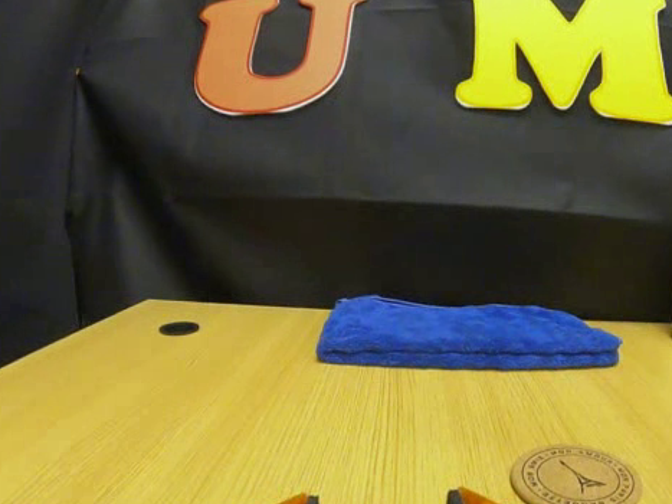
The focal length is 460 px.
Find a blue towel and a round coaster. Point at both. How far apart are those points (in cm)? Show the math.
Blue towel: at (383, 333), depth ≈ 49.0 cm
Round coaster: at (574, 484), depth ≈ 25.5 cm
Difference across the image ≈ 15.6 cm
Depth difference = 49.0 − 25.5 = 23.5 cm
Total distance = √(difference across the image² + depth difference²) = √(15.6² + 23.5²) = 28.2 cm
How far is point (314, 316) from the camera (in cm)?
65.0
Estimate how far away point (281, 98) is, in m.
0.623
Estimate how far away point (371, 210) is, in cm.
62.4
